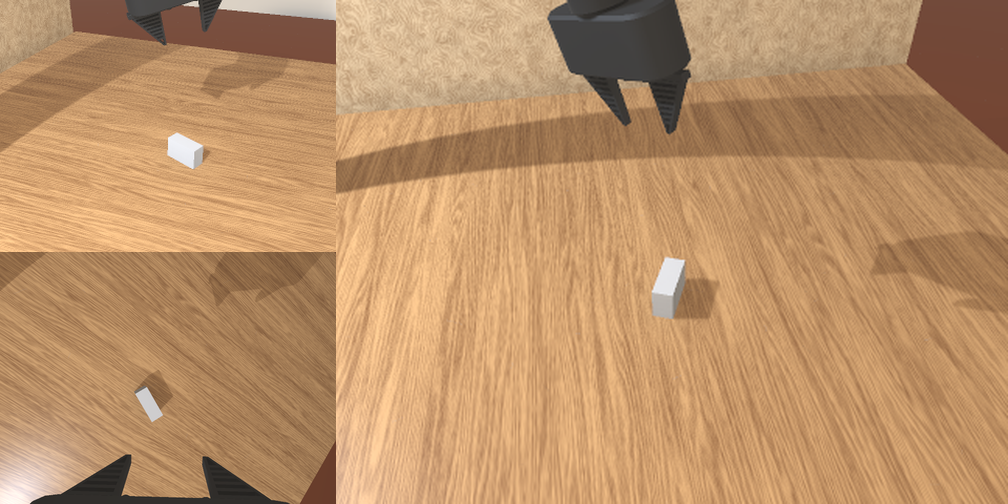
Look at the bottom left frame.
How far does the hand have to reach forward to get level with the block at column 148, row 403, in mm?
165
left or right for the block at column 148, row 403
left
